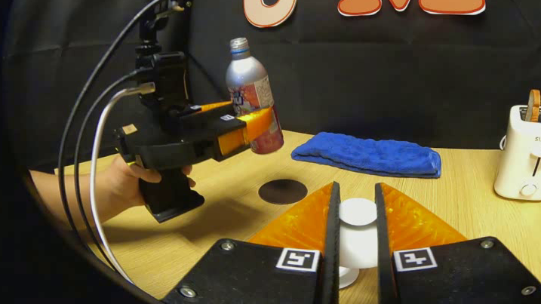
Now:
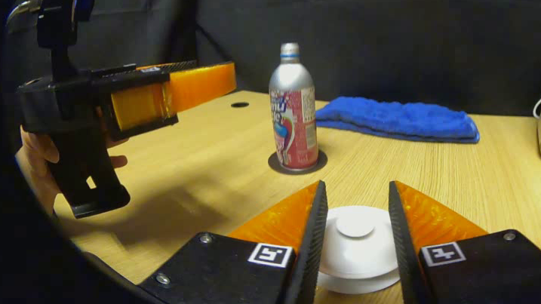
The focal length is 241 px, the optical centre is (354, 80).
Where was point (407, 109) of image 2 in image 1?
[380, 146]
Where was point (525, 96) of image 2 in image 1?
[491, 131]
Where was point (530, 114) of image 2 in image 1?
[497, 147]
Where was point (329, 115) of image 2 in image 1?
[310, 152]
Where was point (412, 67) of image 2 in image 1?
[385, 107]
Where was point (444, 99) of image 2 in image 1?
[415, 135]
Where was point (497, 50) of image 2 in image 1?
[463, 93]
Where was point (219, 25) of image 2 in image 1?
[210, 57]
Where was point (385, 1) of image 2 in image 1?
[361, 46]
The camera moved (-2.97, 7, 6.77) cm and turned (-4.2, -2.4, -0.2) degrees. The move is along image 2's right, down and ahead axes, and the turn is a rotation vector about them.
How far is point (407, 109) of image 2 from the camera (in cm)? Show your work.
In image 1: (380, 146)
Lens distortion: too large to triangulate
Depth: about 53.5 cm
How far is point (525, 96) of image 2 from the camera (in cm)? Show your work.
In image 1: (491, 131)
Lens distortion: too large to triangulate
Depth: about 45.5 cm
